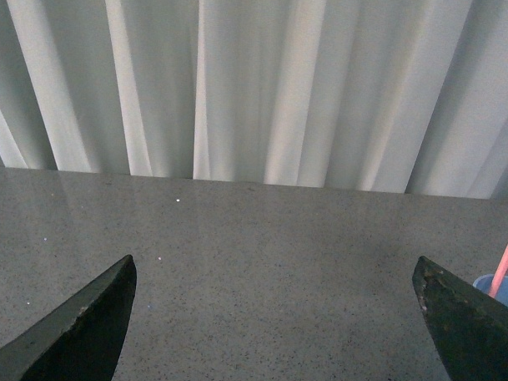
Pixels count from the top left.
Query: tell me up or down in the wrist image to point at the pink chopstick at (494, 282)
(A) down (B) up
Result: A
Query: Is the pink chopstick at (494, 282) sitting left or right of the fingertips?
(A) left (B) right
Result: B
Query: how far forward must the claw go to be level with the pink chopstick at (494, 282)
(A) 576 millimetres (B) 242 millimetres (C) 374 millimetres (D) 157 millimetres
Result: D
